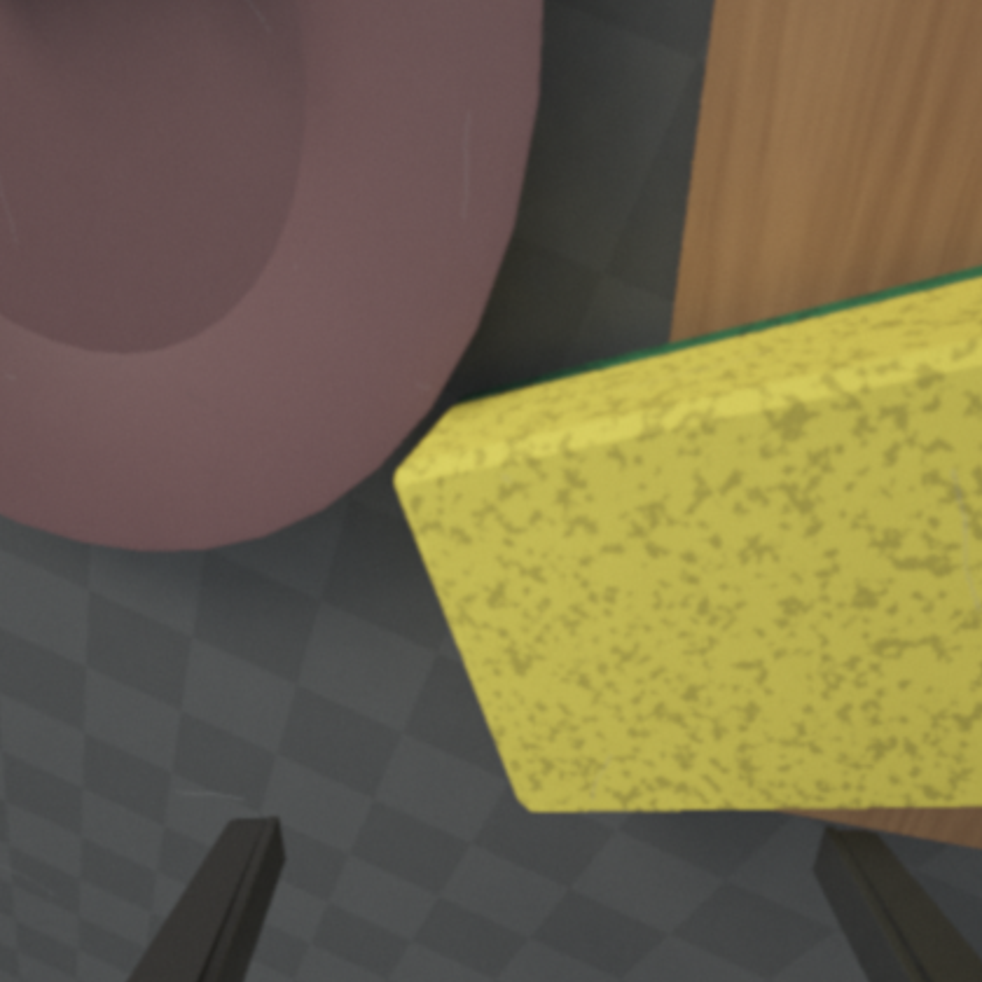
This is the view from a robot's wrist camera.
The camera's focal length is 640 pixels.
you're the gripper. is the plate at (132, 213) less than 0.2 m from your fingertips?
yes
you're the gripper. is the sponge at (863, 545) less than 0.2 m from your fingertips?
yes
you're the gripper. is the spot at pixel (768, 195) less than 0.06 m from your fingertips?
no
you're the gripper. is the spot at pixel (744, 265) less than 0.05 m from your fingertips?
no
you're the gripper. is the spot at pixel (202, 459) less than 0.07 m from your fingertips?
no
